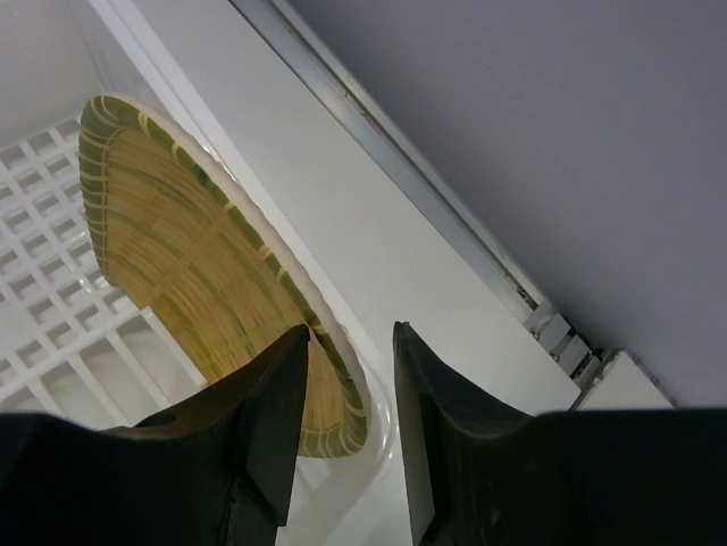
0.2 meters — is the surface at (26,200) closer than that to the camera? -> no
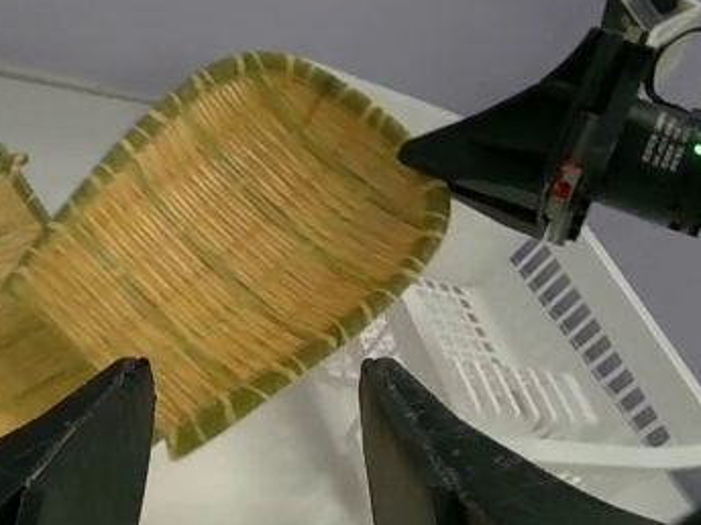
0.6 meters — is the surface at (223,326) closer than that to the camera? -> yes
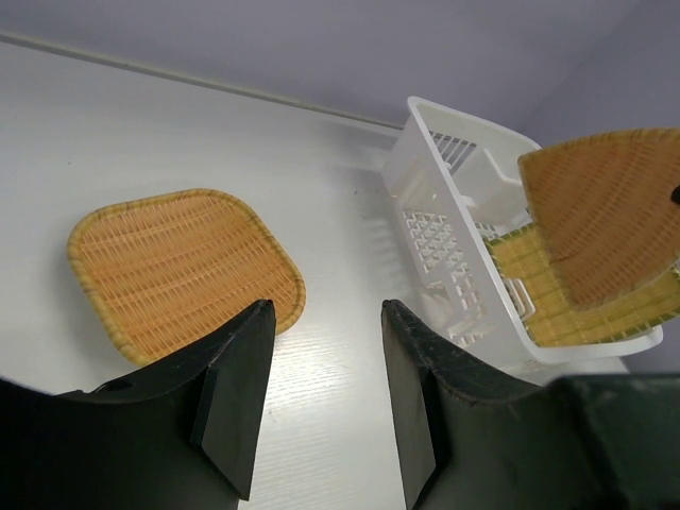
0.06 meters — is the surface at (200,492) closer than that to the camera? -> no
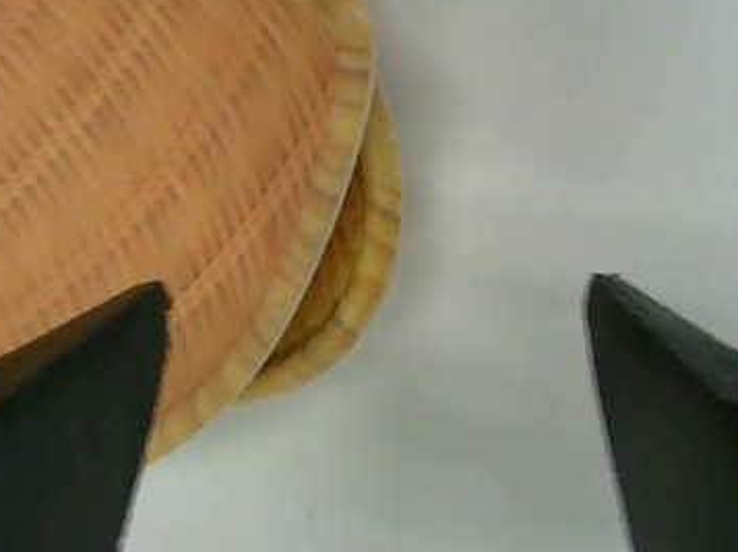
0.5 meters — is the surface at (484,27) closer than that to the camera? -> yes
